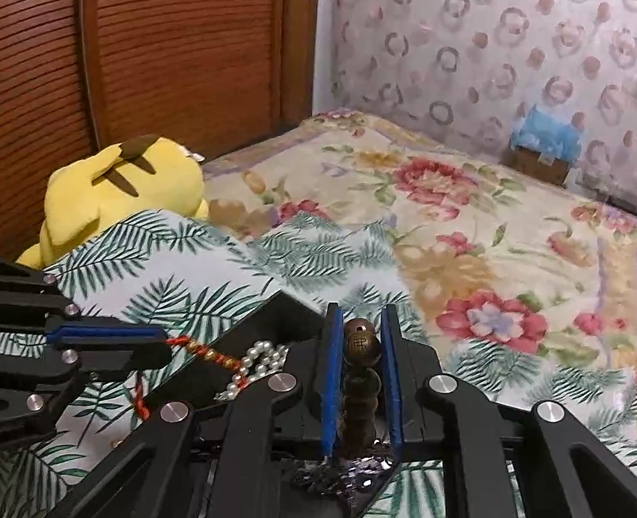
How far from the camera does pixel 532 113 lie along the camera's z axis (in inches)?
58.55

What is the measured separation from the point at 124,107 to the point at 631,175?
2201 millimetres

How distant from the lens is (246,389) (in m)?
0.080

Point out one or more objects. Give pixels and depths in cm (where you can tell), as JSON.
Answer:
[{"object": "brown wooden bead bracelet", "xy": [361, 352]}, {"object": "yellow plush toy", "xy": [120, 193], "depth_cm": 60.4}, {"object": "wooden wardrobe", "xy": [80, 17]}]

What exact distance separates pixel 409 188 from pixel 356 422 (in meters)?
0.950

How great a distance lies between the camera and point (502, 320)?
0.602 meters

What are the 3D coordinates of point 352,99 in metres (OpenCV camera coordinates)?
(0.201, -1.026, 2.091)

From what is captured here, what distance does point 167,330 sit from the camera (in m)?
0.276

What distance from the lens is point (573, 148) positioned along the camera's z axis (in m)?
1.362

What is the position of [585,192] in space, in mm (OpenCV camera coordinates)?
(1440, -339, 1469)

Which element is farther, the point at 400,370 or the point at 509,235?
the point at 509,235

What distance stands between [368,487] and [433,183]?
985mm

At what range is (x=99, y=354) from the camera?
0.125 m

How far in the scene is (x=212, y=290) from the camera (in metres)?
0.310

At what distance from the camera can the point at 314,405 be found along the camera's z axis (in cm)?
8.0

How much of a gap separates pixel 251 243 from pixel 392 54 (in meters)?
1.622

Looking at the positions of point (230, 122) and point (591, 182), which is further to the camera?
point (591, 182)

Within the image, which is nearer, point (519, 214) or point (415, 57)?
point (519, 214)
